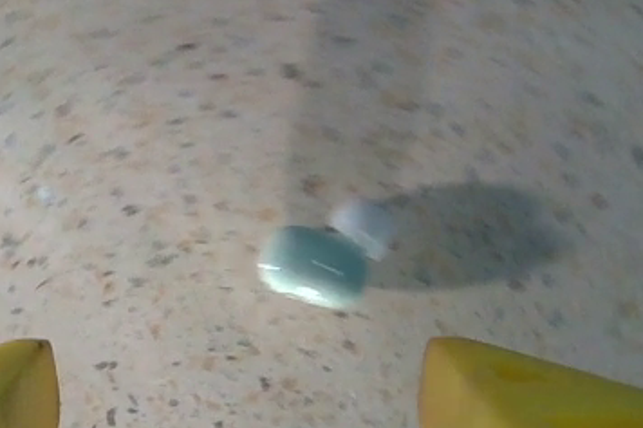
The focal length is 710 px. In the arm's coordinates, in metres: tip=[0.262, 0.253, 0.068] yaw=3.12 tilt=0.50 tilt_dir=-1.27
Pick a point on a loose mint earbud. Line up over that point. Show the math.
Loose mint earbud: at (315, 262)
Where the gripper would land: (276, 291)
Offset right in the picture ~ 0.008 m
Offset up in the picture ~ 0.006 m
Picture right, in the arm's axes = (cos(yaw), sin(yaw)) = (cos(3.12), sin(3.12)) = (-1.000, 0.022)
Picture up, in the arm's axes = (-sin(yaw), cos(yaw)) = (-0.022, -1.000)
Move = offset right * picture right + offset up * picture up = 0.008 * (-1.000, 0.022) + 0.006 * (-0.022, -1.000) = (-0.008, -0.006) m
New position = tip + move = (0.262, 0.253) + (-0.008, -0.006) = (0.254, 0.247) m
Distance to move = sqrt((-0.008)**2 + (-0.006)**2) = 0.010 m
Already lined up (within 0.02 m)? 0.010 < 0.02, so yes
